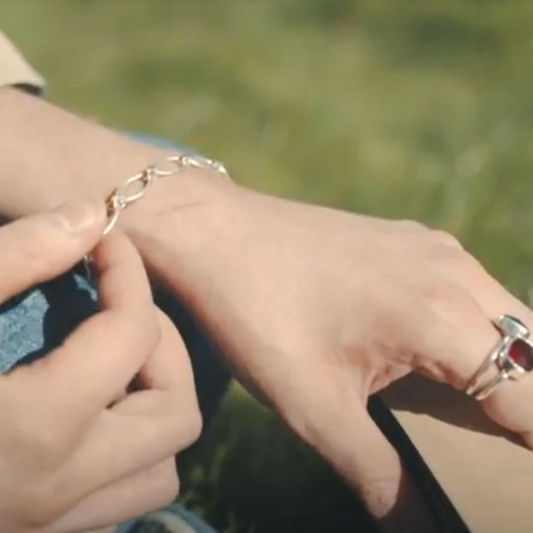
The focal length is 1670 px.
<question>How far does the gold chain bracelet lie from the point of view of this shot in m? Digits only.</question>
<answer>0.605</answer>
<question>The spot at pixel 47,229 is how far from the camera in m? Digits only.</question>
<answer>0.521</answer>
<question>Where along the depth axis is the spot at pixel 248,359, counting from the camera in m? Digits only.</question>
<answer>0.575</answer>
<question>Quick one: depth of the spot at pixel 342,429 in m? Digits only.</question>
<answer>0.565</answer>
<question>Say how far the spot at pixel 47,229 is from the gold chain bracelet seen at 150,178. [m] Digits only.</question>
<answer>0.090</answer>
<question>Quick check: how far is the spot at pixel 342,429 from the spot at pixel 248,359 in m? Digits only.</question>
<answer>0.041</answer>
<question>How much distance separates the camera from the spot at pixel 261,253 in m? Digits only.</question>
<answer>0.585</answer>
